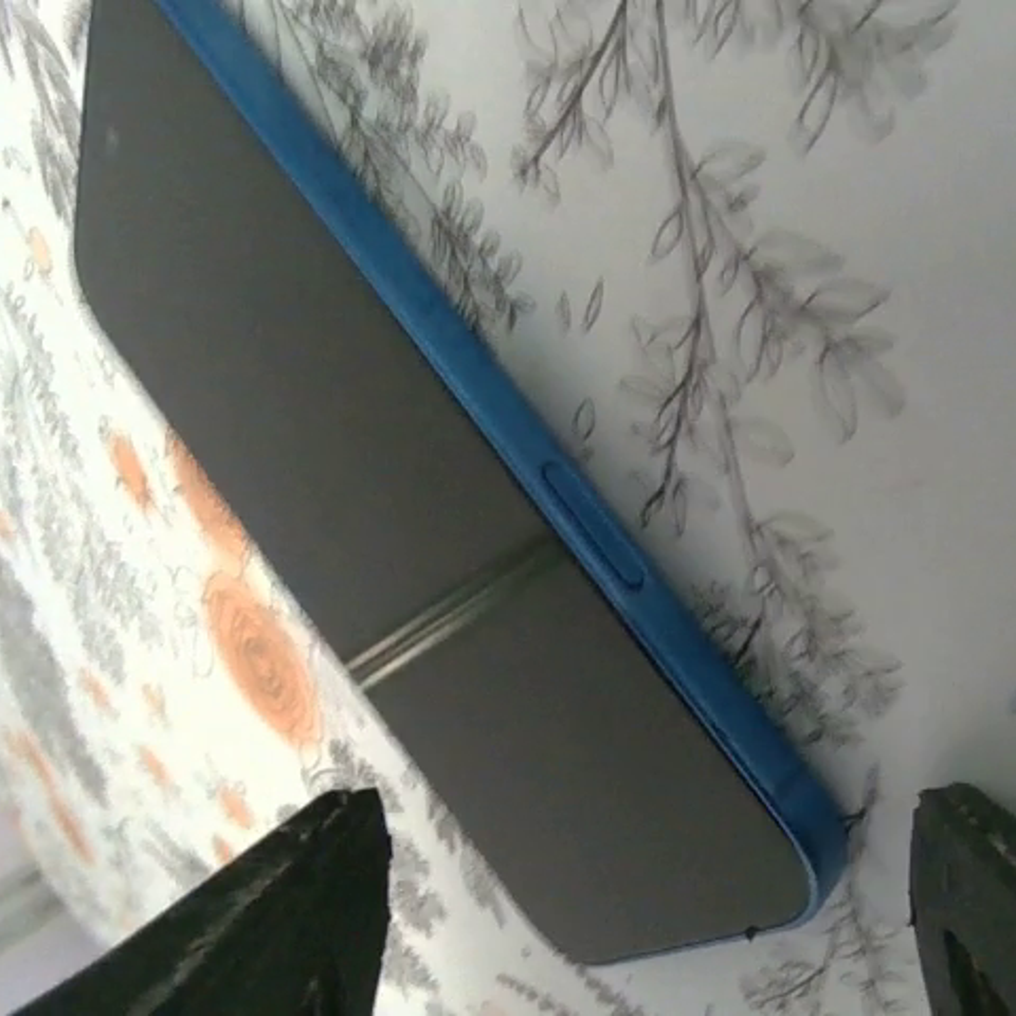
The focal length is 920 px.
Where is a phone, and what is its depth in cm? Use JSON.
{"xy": [633, 794], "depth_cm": 11.8}
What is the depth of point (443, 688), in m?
0.137
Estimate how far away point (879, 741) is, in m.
0.098
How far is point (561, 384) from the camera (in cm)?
10.8
